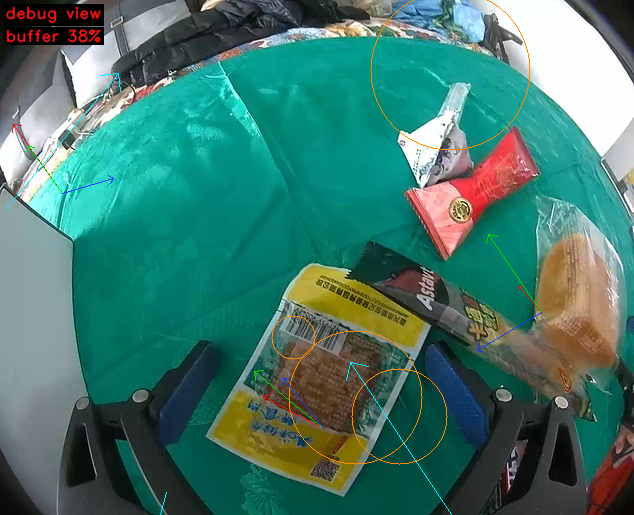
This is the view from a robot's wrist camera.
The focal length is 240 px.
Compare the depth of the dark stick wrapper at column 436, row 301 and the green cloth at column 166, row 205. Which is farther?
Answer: the green cloth
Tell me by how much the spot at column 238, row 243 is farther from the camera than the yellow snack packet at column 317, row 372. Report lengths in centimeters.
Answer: 2.8 cm
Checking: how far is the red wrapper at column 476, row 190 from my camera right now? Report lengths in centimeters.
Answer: 11.0 cm
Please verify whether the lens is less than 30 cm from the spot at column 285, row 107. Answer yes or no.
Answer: yes
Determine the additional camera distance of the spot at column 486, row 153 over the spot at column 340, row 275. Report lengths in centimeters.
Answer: 3.9 cm
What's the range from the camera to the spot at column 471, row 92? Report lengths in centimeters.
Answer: 19.9 cm
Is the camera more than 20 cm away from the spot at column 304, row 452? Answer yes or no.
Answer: no
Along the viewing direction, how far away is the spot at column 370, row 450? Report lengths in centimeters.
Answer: 9.0 cm
